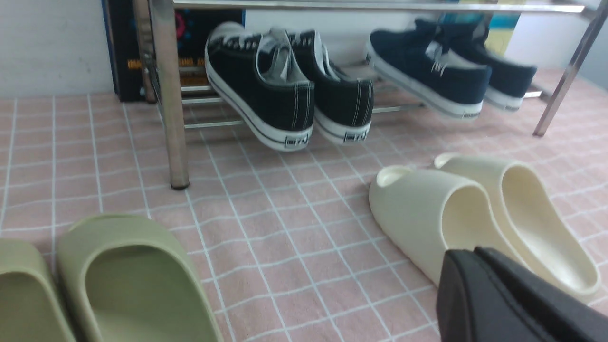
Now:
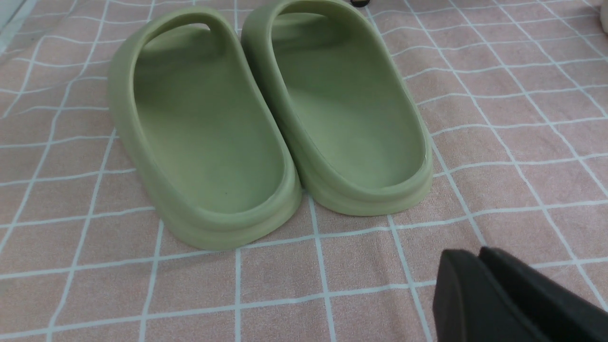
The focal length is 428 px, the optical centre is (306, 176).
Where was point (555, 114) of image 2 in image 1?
[334, 308]
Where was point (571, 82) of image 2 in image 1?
[347, 271]
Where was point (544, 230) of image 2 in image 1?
out of view
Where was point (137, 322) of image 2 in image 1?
out of view
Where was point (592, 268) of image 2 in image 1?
out of view
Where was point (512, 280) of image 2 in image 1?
on the gripper
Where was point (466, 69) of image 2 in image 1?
[269, 262]
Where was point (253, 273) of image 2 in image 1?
out of view
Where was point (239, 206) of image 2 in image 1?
out of view
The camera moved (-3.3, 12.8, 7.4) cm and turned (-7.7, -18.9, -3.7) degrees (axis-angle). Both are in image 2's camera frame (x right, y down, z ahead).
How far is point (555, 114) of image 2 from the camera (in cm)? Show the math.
Same point in image 1: (334, 308)
Lens distortion: small
Without the rotation = (334, 308) rotated by (7.7, 18.9, 3.7) degrees = (474, 261)
Shift in y = 261 - 114 = 147 px
Pixels from centre = 261 - 176 = 85 px
Depth = (focal length × move down - pixels from centre × move ahead) / shift = (428 × 12.8 - 85 × 7.4) / 147 = (5478.4 - 629) / 147 = 4849.4 / 147 = 33.0 cm
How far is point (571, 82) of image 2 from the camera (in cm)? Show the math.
Same point in image 1: (347, 271)
Lens distortion: small
Without the rotation = (347, 271) rotated by (7.7, 18.9, 3.7) degrees = (492, 225)
Shift in y = 225 - 82 = 143 px
Pixels from centre = 225 - 176 = 49 px
Depth = (focal length × move down - pixels from centre × move ahead) / shift = (428 × 12.8 - 49 × 7.4) / 143 = (5478.4 - 362.6) / 143 = 5115.8 / 143 = 35.8 cm
